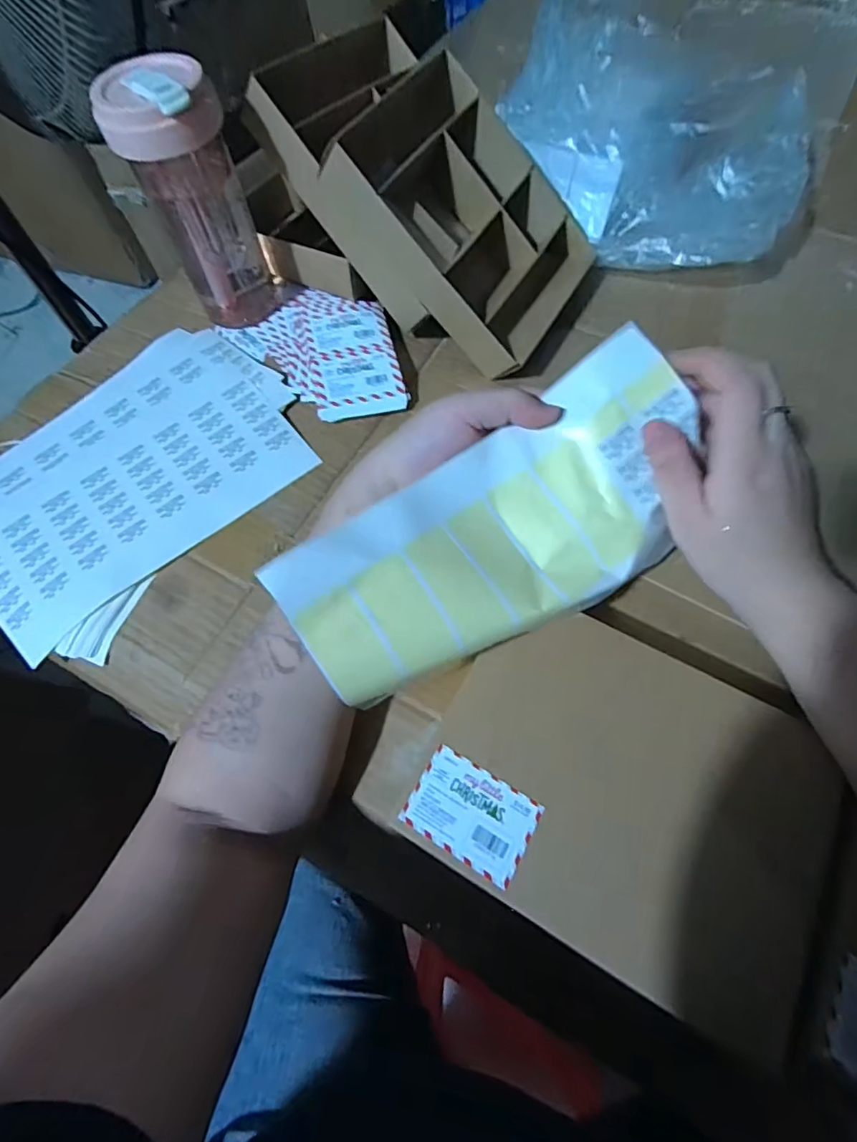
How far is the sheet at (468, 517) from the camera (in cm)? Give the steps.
Edge pixels: (312, 659), (698, 402)
Actual size ≈ 25.3 cm
Apparent size = √((698 − 312)² + (659 − 402)²) = 464 px
Focal length ≈ 530 px
Depth = focal length × actual size / apparent size = 530 × 25.3 / 464 = 28.9 cm
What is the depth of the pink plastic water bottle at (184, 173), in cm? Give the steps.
Edge pixels: (128, 58), (260, 322)
Actual size ≈ 24.2 cm
Apparent size = √((260 − 128)² + (322 − 58)²) = 295 px
Depth = focal length × actual size / apparent size = 530 × 24.2 / 295 = 43.5 cm
